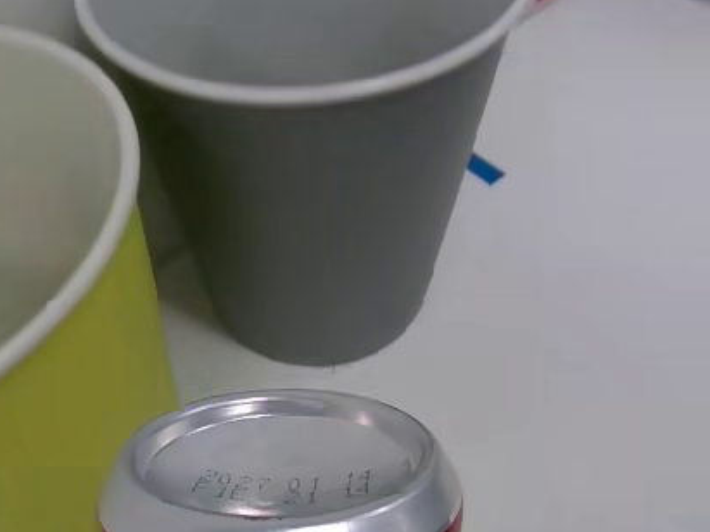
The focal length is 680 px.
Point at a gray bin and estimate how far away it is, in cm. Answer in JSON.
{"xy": [313, 106], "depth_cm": 25.7}
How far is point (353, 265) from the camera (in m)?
0.36
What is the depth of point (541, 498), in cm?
38.5
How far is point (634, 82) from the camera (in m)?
0.58
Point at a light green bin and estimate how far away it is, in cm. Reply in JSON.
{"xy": [0, 322], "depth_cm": 39.9}
